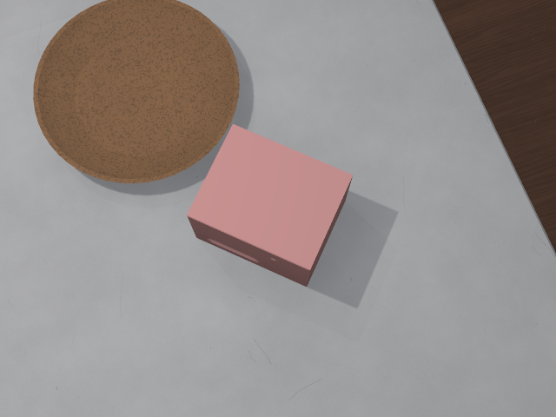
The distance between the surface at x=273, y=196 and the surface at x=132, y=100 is 0.134 m.
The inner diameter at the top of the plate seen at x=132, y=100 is 0.128 m.
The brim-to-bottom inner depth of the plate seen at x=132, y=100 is 0.014 m.
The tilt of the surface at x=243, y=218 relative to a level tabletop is 0 degrees.
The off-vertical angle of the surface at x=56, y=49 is 49 degrees.
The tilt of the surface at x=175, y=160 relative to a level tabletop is 33 degrees.
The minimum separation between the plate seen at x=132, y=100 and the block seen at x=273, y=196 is 0.010 m.
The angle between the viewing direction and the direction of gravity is 16 degrees.
